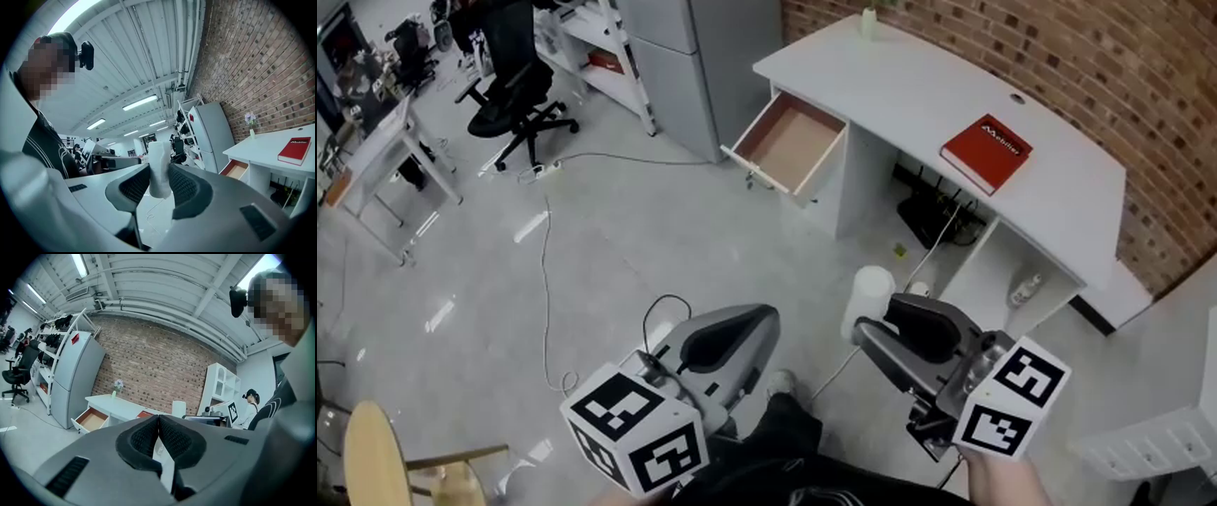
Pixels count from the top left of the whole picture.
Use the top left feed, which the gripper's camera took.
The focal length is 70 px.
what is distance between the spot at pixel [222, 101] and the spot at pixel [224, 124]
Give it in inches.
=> 19.9 in
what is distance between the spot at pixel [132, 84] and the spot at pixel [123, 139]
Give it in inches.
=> 135.4 in
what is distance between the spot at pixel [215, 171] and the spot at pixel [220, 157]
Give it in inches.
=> 11.0 in
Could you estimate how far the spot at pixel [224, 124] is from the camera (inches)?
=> 47.2 in
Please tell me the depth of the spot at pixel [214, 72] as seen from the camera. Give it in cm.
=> 114.0 cm
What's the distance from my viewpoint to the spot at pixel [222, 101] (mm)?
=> 1276 mm
